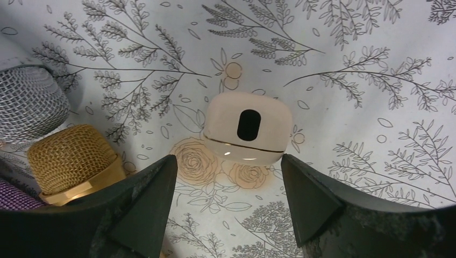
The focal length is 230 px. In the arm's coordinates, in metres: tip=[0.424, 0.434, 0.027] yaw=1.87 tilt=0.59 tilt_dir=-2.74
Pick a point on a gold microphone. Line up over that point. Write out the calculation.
Gold microphone: pixel (75, 161)
Where the gripper would land: (228, 160)
Gap right in the image ≈ -0.088 m
Gap up in the image ≈ 0.006 m
Image right, in the arm's axes = (cos(yaw), sin(yaw)) = (cos(1.87), sin(1.87)) = (-0.295, 0.956)
Image up, in the arm's axes = (-sin(yaw), cos(yaw)) = (-0.956, -0.295)
Move = gap right × image right + gap up × image up = -0.088 × (-0.295, 0.956) + 0.006 × (-0.956, -0.295) = (0.020, -0.086) m
Goal = tip + move = (0.424, 0.434) + (0.020, -0.086) = (0.444, 0.348) m
Length of the move = √(0.020² + (-0.086)²) = 0.088 m
Lined up before the move (within 0.02 m)? 0.088 ≥ 0.02, so no
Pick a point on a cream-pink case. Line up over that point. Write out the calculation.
Cream-pink case: pixel (249, 120)
Where the gripper would land: (228, 160)
Gap right in the image ≈ 0.013 m
Gap up in the image ≈ 0.028 m
Image right, in the arm's axes = (cos(yaw), sin(yaw)) = (cos(1.87), sin(1.87)) = (-0.295, 0.956)
Image up, in the arm's axes = (-sin(yaw), cos(yaw)) = (-0.956, -0.295)
Move = gap right × image right + gap up × image up = 0.013 × (-0.295, 0.956) + 0.028 × (-0.956, -0.295) = (-0.031, 0.004) m
Goal = tip + move = (0.424, 0.434) + (-0.031, 0.004) = (0.393, 0.438) m
Length of the move = √((-0.031)² + 0.004²) = 0.031 m
Lined up before the move (within 0.02 m)? 0.031 ≥ 0.02, so no
